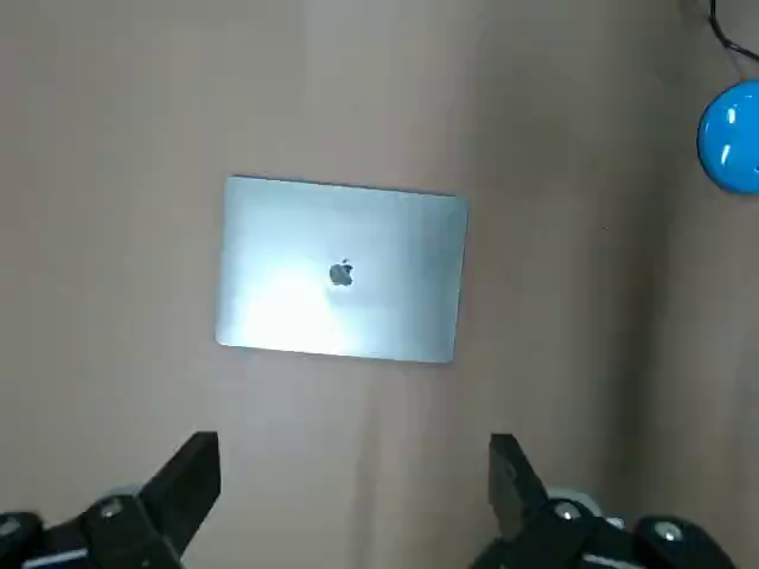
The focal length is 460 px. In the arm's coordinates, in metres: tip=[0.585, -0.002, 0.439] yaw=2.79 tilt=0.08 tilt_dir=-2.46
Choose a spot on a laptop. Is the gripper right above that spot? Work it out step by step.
Laptop: at (342, 272)
Where the gripper would land: (367, 310)
Gap right in the image: about -0.031 m
Gap up in the image: about 0.049 m
Image right, in the arm's axes = (cos(yaw), sin(yaw)) = (cos(2.79), sin(2.79)) = (-0.939, 0.344)
Image up, in the arm's axes = (-sin(yaw), cos(yaw)) = (-0.344, -0.939)
Move = gap right * image right + gap up * image up = -0.031 * (-0.939, 0.344) + 0.049 * (-0.344, -0.939) = (0.012, -0.057) m
Goal = tip + move = (0.585, -0.002) + (0.012, -0.057) = (0.597, -0.059) m
Distance to move = sqrt(0.012^2 + (-0.057)^2) = 0.058 m
Lined up (within 0.02 m)? 0.058 >= 0.02, so no
